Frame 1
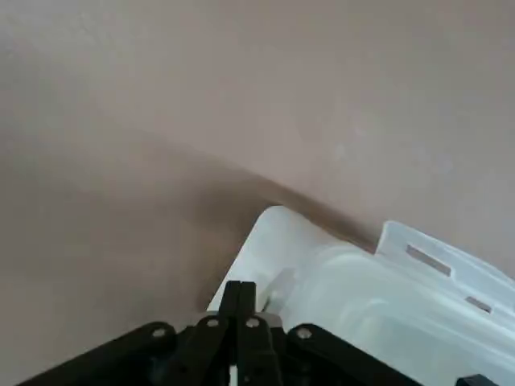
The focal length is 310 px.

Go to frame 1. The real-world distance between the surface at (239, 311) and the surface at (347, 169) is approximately 17.5 centimeters.
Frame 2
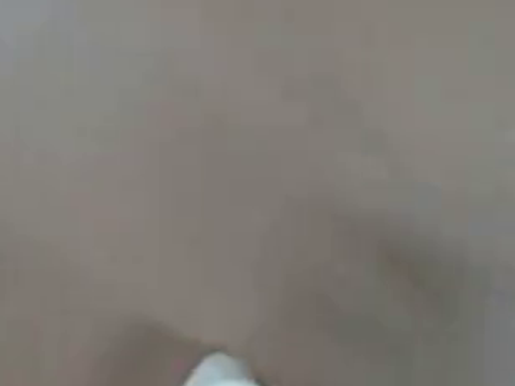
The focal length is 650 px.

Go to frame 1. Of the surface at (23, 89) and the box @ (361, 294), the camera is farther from the surface at (23, 89).
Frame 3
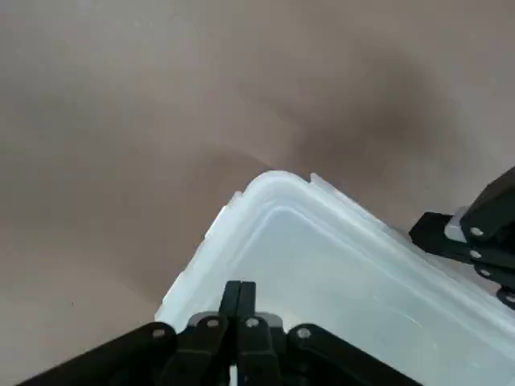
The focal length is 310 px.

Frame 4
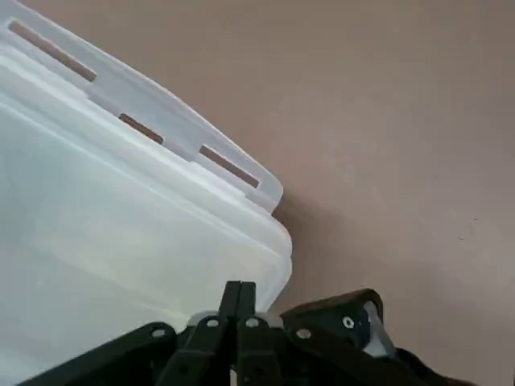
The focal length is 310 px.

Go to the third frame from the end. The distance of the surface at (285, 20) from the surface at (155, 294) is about 20.3 centimeters.
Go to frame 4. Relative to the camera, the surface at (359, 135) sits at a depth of 29.7 centimeters.
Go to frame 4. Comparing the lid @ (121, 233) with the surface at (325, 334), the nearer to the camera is the surface at (325, 334).
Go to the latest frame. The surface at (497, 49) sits 30.6 centimeters from the camera.
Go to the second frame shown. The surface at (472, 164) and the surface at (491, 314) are 10.4 centimeters apart.
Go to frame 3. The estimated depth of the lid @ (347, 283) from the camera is 28.4 centimeters.
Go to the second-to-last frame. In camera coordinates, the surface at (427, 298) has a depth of 28.0 centimeters.
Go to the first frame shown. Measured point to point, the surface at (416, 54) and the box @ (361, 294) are 20.5 centimeters apart.
